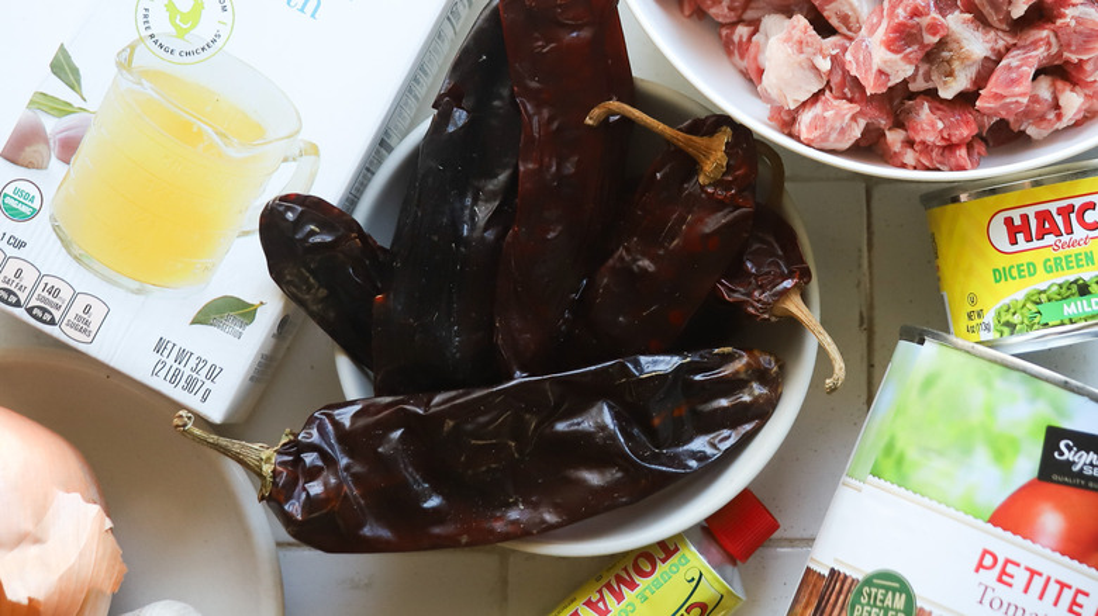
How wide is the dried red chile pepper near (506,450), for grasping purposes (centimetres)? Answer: 4.9 centimeters
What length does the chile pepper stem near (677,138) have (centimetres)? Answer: 4.5 centimeters
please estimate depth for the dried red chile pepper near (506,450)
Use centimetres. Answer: 51.6 centimeters
